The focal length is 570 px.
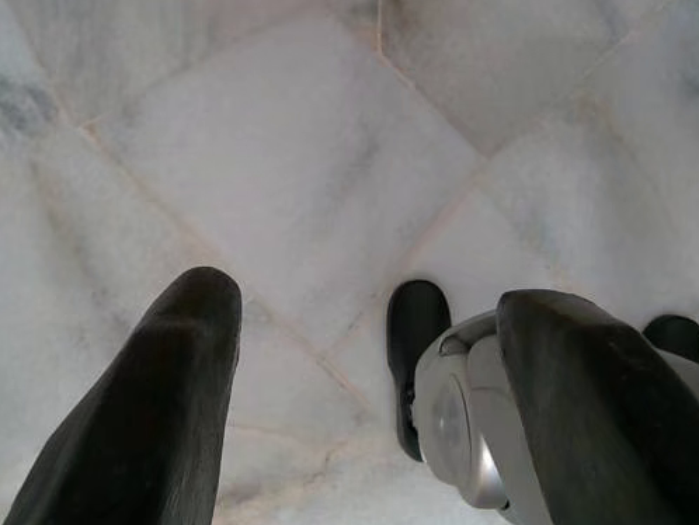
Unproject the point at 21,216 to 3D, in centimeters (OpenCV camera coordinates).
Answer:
(-37.7, -5.2, 64.1)

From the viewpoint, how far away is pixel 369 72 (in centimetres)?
63.8

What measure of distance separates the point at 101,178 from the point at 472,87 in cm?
43.0

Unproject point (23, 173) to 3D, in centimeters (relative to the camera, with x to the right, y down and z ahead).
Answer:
(-37.5, -10.2, 64.0)

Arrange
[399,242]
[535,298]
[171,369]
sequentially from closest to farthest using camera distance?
1. [171,369]
2. [535,298]
3. [399,242]

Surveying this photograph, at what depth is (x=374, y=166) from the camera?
63.7 centimetres

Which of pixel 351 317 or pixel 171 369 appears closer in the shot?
pixel 171 369

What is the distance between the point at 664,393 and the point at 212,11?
2.207 feet

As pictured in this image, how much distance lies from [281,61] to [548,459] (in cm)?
61.8

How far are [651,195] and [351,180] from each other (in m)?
0.335

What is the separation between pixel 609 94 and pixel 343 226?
1.088ft

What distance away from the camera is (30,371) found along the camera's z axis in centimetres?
64.2

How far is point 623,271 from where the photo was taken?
2.104ft

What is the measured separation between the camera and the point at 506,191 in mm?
640

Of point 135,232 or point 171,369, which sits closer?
point 171,369

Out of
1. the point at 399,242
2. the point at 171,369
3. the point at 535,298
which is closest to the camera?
the point at 171,369

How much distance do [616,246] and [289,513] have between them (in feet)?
1.548

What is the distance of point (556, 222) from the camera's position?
2.097 ft

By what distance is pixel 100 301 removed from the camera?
0.640 meters

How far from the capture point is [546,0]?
64.4 centimetres

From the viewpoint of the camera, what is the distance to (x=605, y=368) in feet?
0.232

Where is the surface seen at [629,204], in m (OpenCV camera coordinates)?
(0.311, -0.064, 0.642)

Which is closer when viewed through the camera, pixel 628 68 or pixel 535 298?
pixel 535 298
